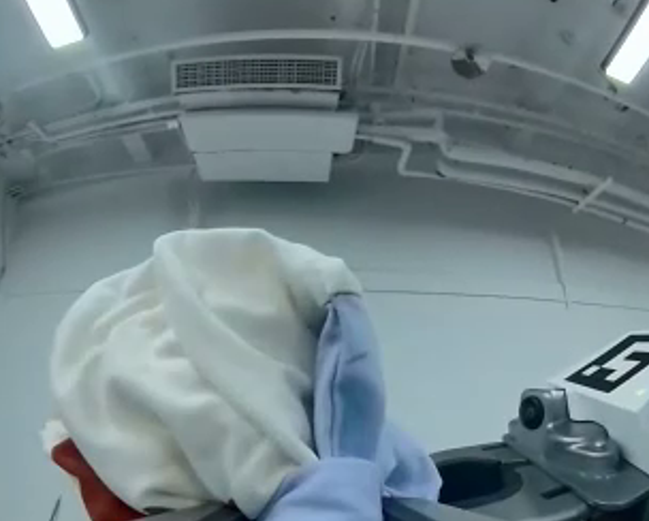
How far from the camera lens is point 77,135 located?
1941 mm

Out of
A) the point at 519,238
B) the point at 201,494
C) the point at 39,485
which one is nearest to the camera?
the point at 201,494

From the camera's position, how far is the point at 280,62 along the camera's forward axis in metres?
1.605

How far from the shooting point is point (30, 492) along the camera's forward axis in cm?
119.9

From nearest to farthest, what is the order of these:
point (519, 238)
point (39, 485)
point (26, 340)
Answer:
point (39, 485) → point (26, 340) → point (519, 238)

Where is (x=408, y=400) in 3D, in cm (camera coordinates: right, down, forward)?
(49.0, 77.2, 167.6)

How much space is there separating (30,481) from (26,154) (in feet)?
7.741

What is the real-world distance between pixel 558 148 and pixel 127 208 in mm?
3389

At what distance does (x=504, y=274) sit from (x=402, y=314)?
2.790 ft

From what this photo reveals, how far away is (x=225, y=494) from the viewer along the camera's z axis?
0.072 meters

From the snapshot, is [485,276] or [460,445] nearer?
[460,445]

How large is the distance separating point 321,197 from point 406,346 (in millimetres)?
1193

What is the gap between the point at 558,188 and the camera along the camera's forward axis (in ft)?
6.555

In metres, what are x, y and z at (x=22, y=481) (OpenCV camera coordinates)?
(-1.933, 1.267, 1.220)

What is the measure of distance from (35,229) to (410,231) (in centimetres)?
293.7

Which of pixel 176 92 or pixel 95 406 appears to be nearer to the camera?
pixel 95 406

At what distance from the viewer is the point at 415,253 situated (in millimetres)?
2173

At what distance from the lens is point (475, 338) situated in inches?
74.46

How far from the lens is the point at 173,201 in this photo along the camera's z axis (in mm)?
2283

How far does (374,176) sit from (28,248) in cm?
276.8

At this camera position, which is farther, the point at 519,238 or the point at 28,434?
the point at 519,238

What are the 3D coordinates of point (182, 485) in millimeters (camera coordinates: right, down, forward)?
(-44, 67, 76)

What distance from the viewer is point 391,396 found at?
1.685 meters
